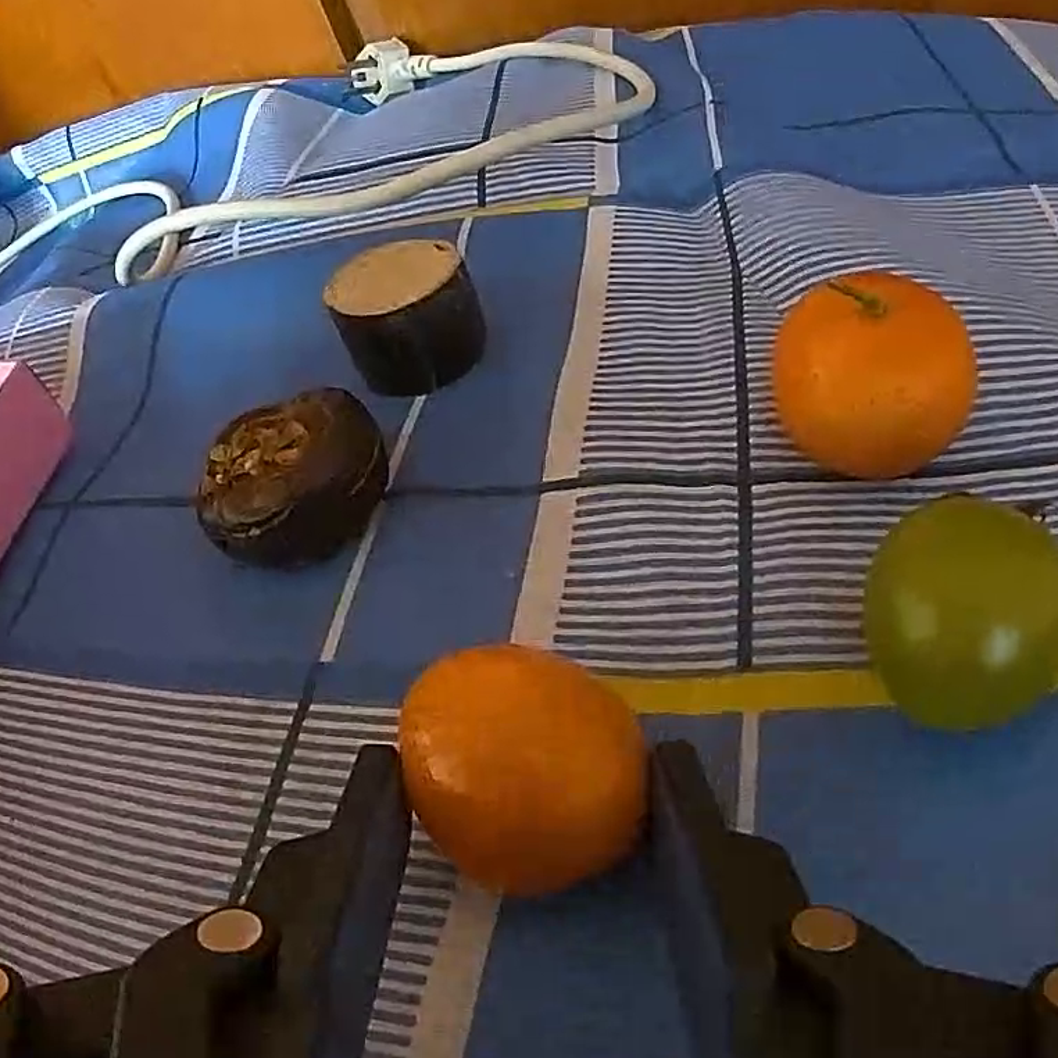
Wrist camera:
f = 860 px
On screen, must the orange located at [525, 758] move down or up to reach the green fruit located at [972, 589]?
up

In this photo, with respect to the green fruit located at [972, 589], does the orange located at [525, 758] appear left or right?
left

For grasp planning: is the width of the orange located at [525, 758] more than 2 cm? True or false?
true

